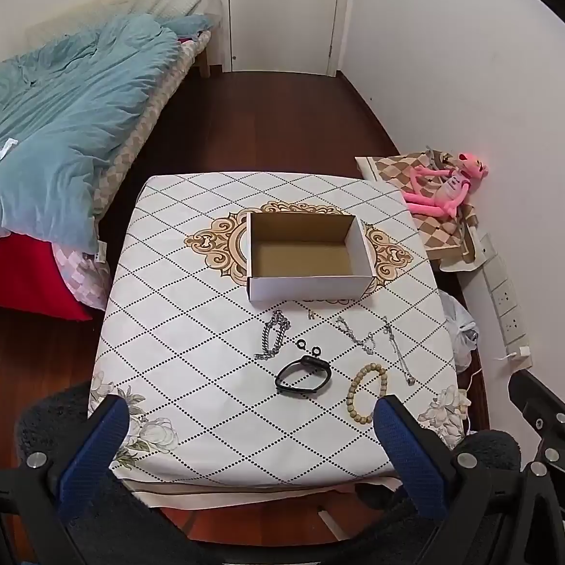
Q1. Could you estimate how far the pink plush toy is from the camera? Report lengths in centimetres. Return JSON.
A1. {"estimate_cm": 72.1}

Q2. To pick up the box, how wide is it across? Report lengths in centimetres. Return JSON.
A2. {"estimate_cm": 19.4}

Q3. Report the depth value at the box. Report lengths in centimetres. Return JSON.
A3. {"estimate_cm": 48.5}

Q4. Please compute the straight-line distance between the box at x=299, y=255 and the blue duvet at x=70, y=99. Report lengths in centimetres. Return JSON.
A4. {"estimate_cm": 81.7}

